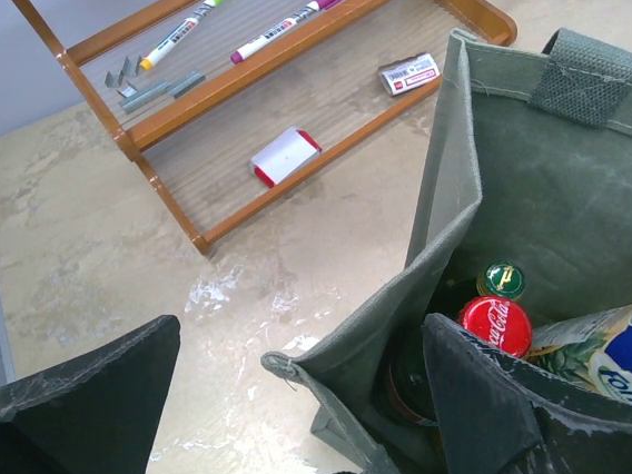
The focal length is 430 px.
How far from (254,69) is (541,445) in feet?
1.259

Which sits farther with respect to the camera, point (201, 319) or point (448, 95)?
point (201, 319)

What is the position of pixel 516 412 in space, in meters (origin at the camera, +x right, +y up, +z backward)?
(0.037, -0.032, -0.077)

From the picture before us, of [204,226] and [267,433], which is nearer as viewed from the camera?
[267,433]

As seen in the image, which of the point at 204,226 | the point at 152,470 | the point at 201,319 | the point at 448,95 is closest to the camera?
the point at 448,95

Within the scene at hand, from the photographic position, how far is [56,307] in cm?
48.2

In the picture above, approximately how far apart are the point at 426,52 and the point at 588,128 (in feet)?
1.245

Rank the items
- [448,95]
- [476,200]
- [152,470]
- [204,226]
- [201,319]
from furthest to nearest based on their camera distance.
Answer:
[204,226]
[201,319]
[152,470]
[448,95]
[476,200]

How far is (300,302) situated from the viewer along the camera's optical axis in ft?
1.519

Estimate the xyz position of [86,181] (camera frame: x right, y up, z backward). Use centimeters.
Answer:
(-29.0, 6.9, -55.0)

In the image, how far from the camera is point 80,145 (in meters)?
0.576

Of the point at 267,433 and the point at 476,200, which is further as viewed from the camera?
the point at 267,433

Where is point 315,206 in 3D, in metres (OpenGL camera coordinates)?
(-0.001, 0.036, -0.511)

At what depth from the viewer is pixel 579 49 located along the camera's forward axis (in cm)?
20.4

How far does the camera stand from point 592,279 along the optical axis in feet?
1.011

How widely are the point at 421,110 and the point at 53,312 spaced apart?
0.498 meters

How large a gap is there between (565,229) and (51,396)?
31.0 centimetres

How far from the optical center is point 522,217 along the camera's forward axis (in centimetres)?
31.1

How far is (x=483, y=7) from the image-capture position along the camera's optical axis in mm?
581

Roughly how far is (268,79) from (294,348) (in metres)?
0.368

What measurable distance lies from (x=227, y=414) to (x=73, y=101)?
1.566 ft

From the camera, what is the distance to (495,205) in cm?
31.0

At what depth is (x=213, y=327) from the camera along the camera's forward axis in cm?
45.9
